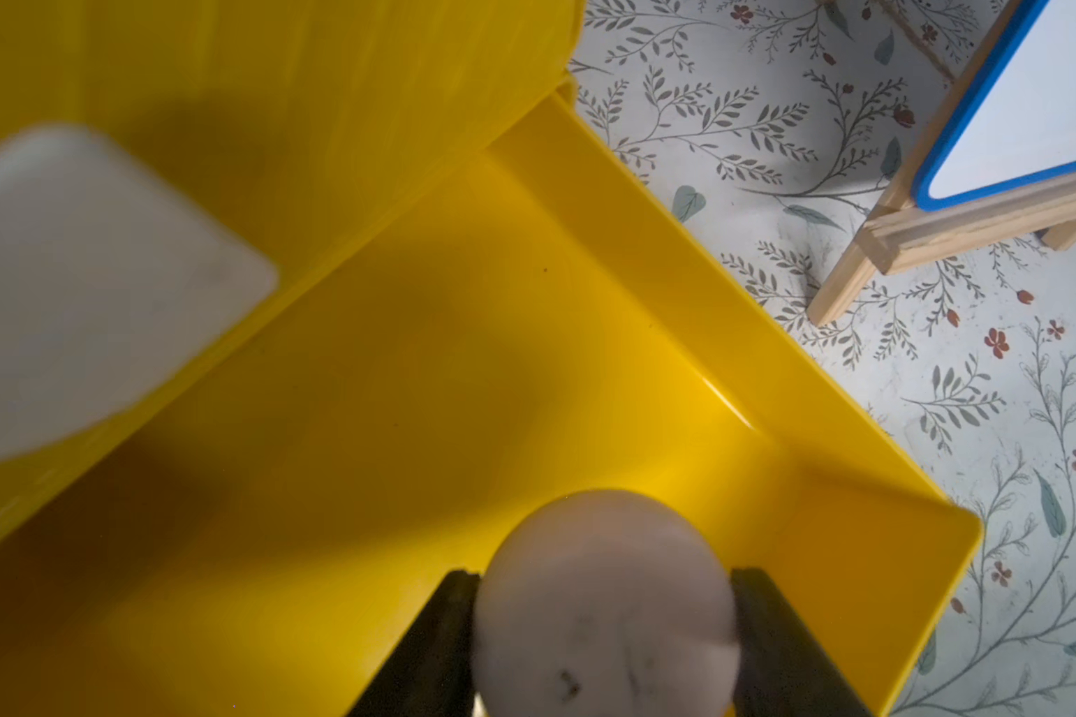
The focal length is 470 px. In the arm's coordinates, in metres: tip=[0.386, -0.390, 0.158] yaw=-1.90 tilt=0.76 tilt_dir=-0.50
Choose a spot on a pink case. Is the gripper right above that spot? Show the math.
Pink case: pixel (603, 642)
Spot straight below the gripper: (599, 593)
Error right in the picture ≈ -0.003 m
Error up in the picture ≈ -0.001 m
Picture right, in the arm's axes = (cos(yaw), sin(yaw)) = (cos(-1.90), sin(-1.90)) = (-0.323, -0.946)
Picture up, in the arm's axes = (-sin(yaw), cos(yaw)) = (0.946, -0.323)
Move = error right × picture right + error up × picture up = -0.003 × (-0.323, -0.946) + (-0.001) × (0.946, -0.323) = (0.000, 0.003) m
New position = tip + move = (0.386, -0.390) + (0.000, 0.003) = (0.386, -0.387) m
Distance to move = √(0.000² + 0.003²) = 0.003 m
Lined up (within 0.02 m)? 0.003 < 0.02, so yes
